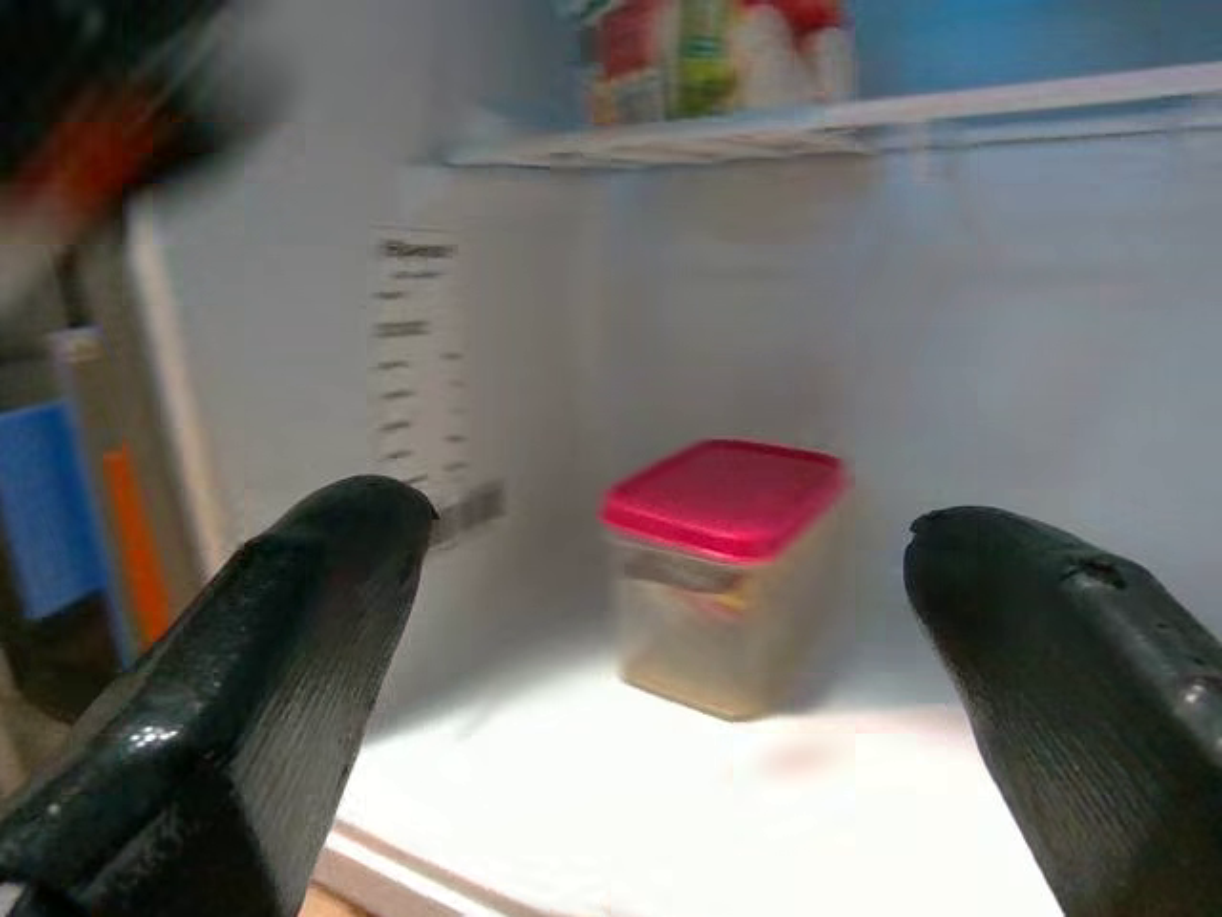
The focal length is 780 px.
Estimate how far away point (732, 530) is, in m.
0.233
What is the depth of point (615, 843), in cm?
20.9
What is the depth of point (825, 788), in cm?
22.5
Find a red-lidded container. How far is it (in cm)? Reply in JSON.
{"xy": [728, 539], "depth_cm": 23.0}
